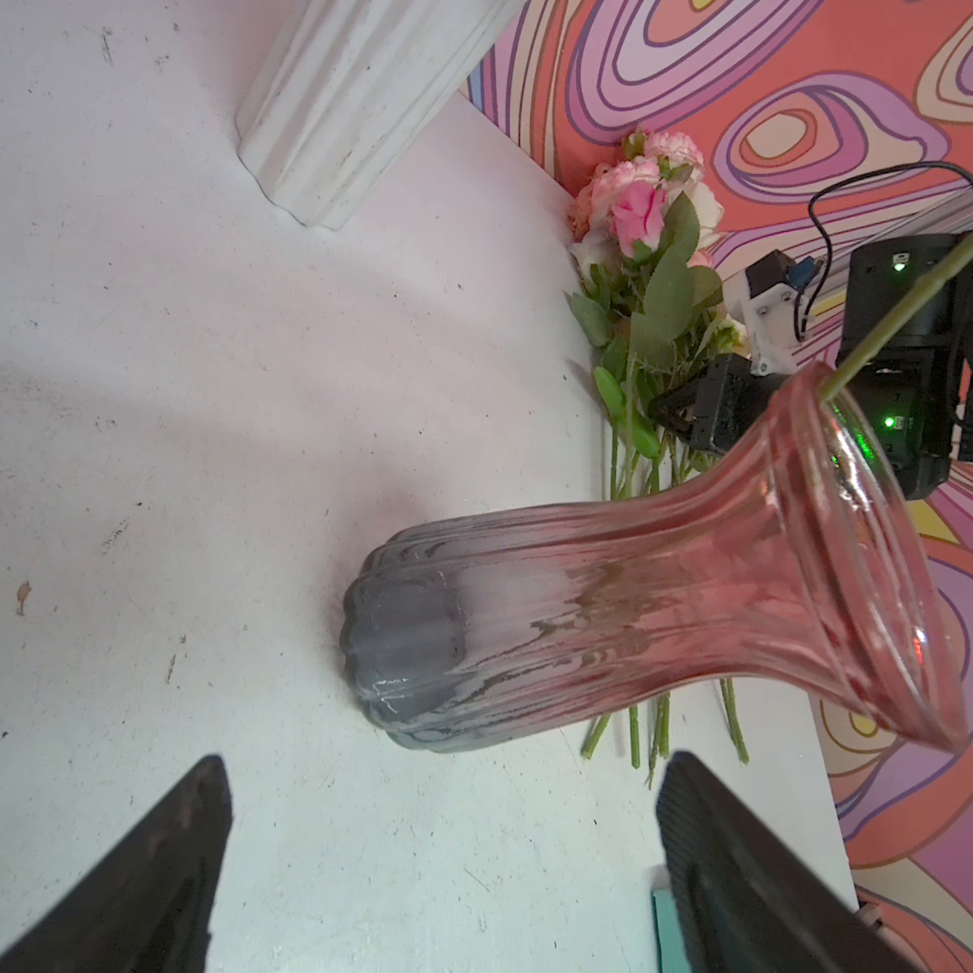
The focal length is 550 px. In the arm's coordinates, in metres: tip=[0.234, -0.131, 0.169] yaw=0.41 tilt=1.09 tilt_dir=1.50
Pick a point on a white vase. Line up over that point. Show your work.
White vase: at (368, 66)
Where the gripper would land: (149, 772)
Gap right in the image ~ 0.006 m
Gap up in the image ~ 0.275 m
Image right, in the arm's axes = (cos(yaw), sin(yaw)) = (cos(0.41), sin(0.41)) = (0.917, 0.399)
Image up, in the arm's axes = (-sin(yaw), cos(yaw)) = (-0.399, 0.917)
Move = gap right * image right + gap up * image up = 0.006 * (0.917, 0.399) + 0.275 * (-0.399, 0.917) = (-0.104, 0.255) m
Target = tip + move = (0.234, -0.131) + (-0.104, 0.255) = (0.130, 0.124) m
Distance to move = sqrt((-0.104)**2 + 0.255**2) = 0.275 m
Lined up before the move (within 0.02 m)? 0.275 >= 0.02, so no
